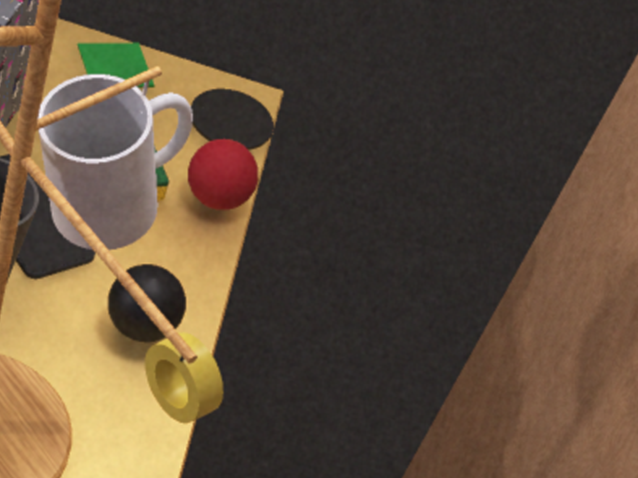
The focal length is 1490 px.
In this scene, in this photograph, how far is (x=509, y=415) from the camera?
1542 millimetres

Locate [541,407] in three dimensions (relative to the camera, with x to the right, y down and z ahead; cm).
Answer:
(21.4, 16.2, 143.1)

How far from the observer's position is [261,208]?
2.670m

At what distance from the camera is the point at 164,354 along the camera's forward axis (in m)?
0.900

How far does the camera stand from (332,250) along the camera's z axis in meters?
2.647

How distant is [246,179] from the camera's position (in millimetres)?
1382

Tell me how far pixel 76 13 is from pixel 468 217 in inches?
33.54

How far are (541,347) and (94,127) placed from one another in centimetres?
62.3

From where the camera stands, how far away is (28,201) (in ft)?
4.052

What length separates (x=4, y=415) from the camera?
46.26 inches

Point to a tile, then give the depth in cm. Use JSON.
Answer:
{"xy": [114, 59], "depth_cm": 152.2}

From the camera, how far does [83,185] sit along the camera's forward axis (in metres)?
0.982

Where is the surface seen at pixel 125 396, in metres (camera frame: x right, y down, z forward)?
(-0.161, 0.131, 1.238)
